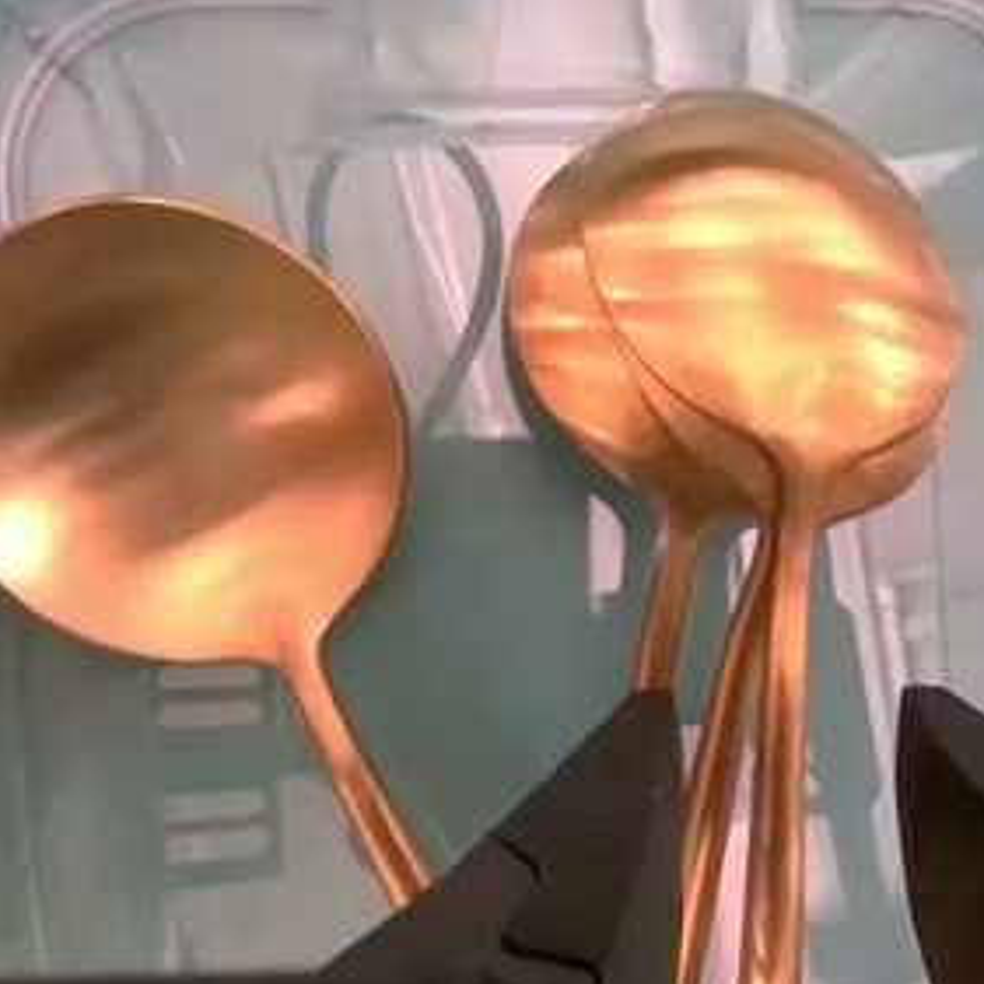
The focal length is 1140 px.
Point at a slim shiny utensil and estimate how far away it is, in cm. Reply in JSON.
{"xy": [166, 449], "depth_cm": 12.6}
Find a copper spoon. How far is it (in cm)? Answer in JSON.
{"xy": [782, 302], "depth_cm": 13.3}
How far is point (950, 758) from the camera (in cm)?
8.9
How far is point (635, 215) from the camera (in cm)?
13.3
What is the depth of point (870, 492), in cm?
13.4
